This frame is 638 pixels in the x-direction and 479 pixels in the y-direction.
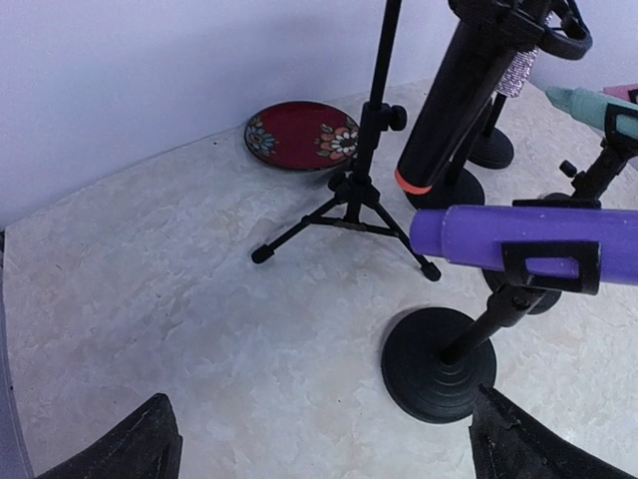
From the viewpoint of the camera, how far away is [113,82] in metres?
0.339

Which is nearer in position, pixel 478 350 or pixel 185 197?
pixel 478 350

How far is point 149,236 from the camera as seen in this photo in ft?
1.205

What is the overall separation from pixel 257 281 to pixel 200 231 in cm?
9.3

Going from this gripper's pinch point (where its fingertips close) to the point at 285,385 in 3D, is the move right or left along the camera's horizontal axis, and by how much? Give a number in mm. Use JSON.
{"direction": "left", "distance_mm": 31}

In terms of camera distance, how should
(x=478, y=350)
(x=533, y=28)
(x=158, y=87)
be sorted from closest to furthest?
(x=533, y=28)
(x=478, y=350)
(x=158, y=87)

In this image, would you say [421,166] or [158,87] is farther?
[158,87]

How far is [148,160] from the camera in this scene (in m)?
0.442

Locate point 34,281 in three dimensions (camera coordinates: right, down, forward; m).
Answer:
(-0.334, 0.049, 0.316)

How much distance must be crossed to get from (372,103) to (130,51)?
11.38 inches

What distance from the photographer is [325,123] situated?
0.497 metres

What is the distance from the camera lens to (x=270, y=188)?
0.421m

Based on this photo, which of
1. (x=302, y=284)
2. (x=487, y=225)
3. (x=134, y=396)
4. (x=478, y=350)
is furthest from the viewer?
(x=302, y=284)

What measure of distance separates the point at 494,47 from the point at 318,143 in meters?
0.339

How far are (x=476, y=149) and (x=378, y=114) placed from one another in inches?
11.45

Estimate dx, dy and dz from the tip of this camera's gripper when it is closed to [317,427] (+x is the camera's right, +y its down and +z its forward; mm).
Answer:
(-3, 105, 171)

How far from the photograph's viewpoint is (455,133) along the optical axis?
0.670 feet

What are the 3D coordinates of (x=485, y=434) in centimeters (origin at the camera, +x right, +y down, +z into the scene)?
(4.7, 5.5, 8.1)

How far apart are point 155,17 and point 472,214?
1.255ft

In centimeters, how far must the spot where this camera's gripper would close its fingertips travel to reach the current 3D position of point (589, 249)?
12.1

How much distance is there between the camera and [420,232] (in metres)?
0.179

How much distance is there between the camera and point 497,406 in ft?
0.256

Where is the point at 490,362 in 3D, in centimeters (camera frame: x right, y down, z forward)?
(16.2, 11.6, 29.3)

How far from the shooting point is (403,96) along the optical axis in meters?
0.583

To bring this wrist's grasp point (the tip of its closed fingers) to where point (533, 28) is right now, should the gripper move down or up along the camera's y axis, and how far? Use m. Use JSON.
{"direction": "up", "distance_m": 0.133}

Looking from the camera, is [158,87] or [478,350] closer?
[478,350]

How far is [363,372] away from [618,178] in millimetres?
653
